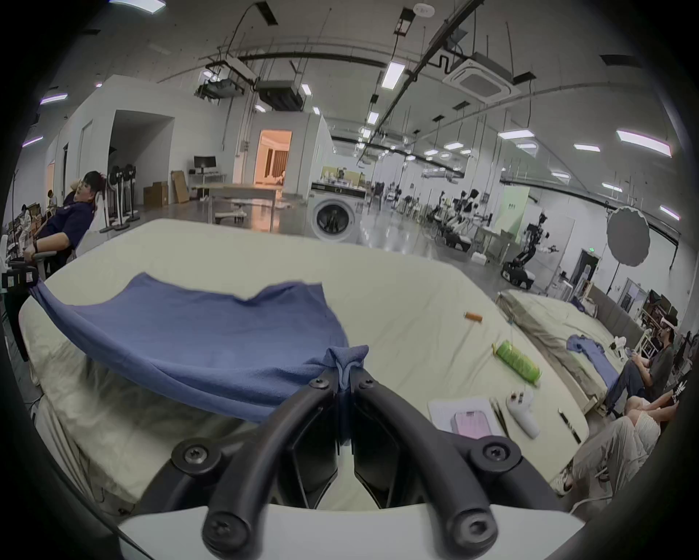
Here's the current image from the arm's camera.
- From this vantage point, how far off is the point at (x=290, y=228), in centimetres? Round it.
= 329
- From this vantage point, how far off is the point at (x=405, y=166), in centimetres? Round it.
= 712
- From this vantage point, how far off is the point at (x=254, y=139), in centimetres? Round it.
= 535
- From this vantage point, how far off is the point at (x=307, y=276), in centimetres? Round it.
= 68
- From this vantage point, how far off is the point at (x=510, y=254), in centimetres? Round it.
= 403
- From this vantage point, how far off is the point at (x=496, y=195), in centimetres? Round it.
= 550
